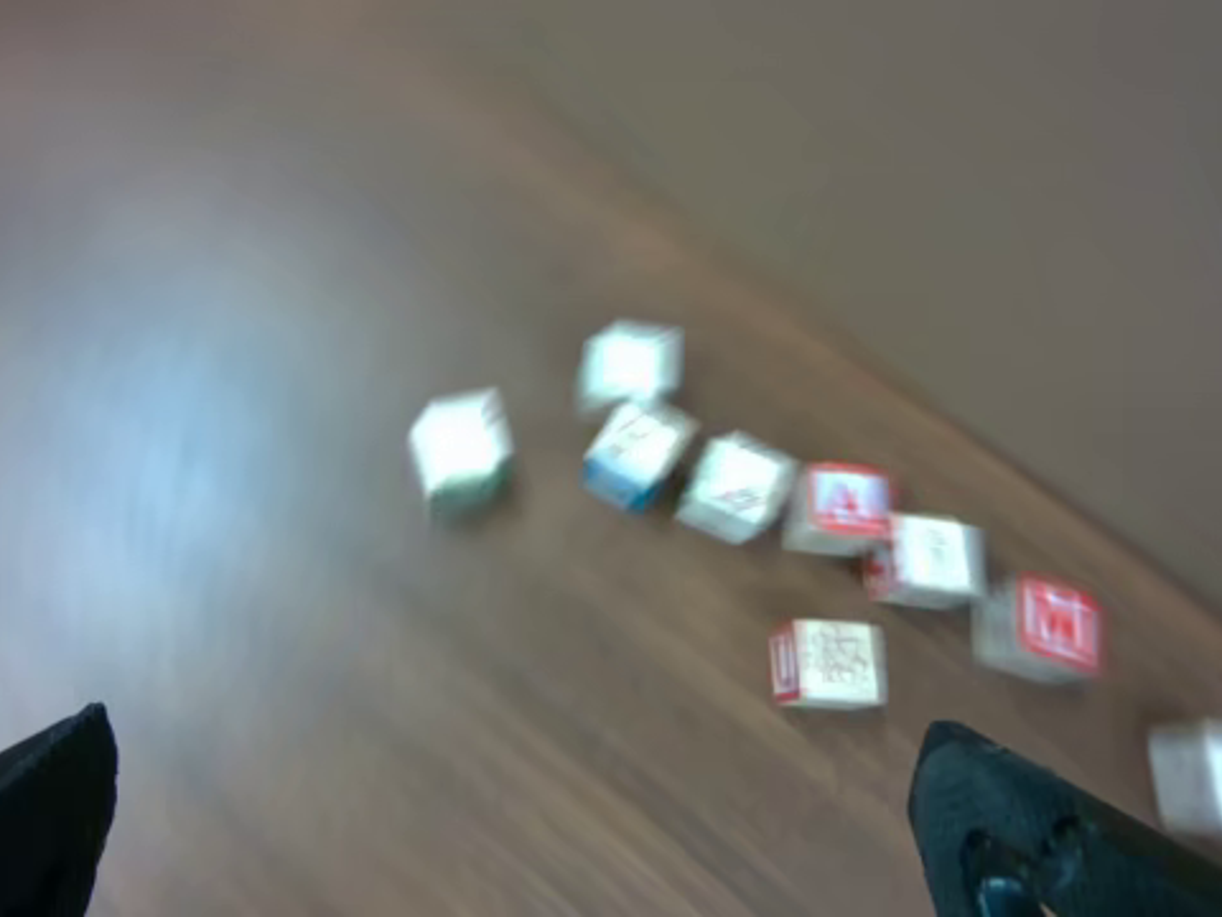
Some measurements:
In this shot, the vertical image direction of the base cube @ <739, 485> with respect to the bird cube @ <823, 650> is up.
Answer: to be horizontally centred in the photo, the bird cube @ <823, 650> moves left.
